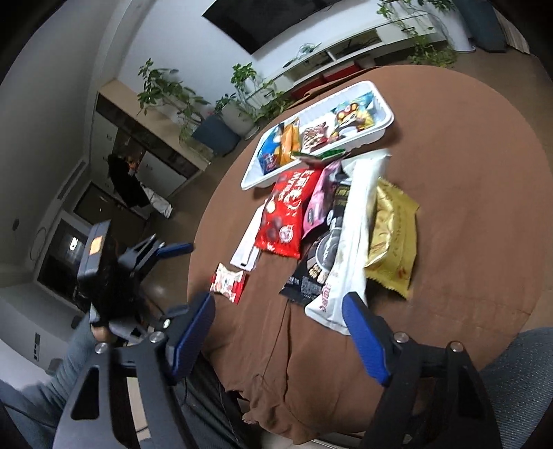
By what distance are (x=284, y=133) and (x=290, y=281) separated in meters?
0.299

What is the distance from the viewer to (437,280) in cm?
12.7

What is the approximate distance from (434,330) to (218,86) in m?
2.898

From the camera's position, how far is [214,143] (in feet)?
7.928

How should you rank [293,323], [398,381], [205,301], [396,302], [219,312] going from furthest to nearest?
[219,312], [293,323], [396,302], [205,301], [398,381]

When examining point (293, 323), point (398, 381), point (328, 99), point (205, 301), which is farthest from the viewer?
point (328, 99)

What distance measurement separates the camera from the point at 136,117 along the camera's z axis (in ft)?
7.101

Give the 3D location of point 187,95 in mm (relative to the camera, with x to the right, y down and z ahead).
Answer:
(-1115, -1792, 2032)

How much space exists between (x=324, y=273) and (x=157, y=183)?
4133mm

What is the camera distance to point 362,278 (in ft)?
0.454

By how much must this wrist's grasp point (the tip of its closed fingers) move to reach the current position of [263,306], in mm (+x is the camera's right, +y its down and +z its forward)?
(-17, 40, 105)

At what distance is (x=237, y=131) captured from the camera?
91.40 inches

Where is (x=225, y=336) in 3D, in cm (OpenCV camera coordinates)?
(-6.5, 12.4, 24.5)

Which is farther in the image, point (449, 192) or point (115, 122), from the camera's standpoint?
point (115, 122)

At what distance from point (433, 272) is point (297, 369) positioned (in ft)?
0.469

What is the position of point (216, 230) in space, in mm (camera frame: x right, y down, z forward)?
(-119, -16, 409)

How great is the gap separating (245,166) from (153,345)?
1.586ft

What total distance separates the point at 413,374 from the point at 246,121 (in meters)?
2.613

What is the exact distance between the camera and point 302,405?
14.0 cm

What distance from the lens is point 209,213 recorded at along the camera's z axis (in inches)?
18.98

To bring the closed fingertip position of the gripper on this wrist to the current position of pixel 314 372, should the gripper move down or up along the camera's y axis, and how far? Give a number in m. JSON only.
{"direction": "down", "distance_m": 0.078}

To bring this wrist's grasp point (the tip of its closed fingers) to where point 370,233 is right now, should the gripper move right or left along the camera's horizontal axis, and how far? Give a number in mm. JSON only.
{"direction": "right", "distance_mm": 68}

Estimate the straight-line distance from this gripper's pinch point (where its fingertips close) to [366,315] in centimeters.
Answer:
5.8

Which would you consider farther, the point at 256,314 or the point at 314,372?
the point at 256,314

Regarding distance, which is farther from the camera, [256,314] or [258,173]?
[258,173]

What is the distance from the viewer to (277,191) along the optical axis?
0.256 m

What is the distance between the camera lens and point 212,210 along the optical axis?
483 millimetres
